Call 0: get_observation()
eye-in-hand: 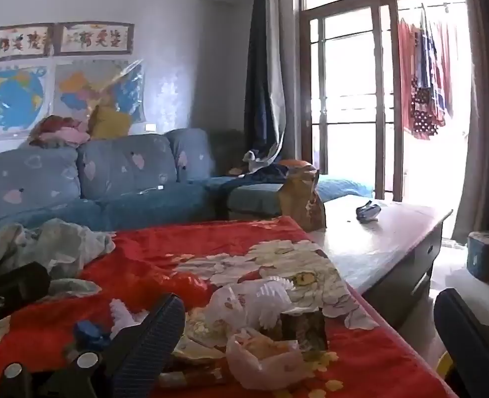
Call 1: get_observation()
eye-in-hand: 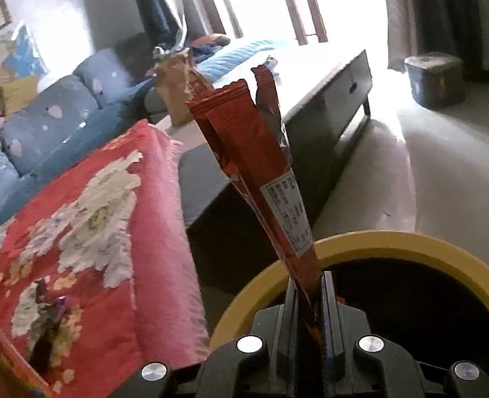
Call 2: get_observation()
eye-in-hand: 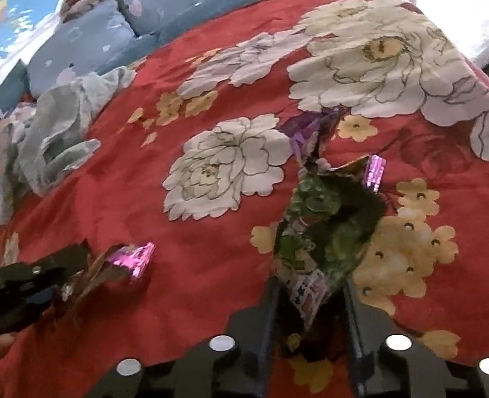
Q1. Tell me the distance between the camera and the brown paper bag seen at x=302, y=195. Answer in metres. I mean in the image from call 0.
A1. 1.20

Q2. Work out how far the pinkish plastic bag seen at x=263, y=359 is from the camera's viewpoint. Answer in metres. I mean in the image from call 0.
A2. 0.24

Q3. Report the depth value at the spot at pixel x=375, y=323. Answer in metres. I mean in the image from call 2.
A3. 0.08

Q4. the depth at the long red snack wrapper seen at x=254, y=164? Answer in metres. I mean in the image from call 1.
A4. 0.09

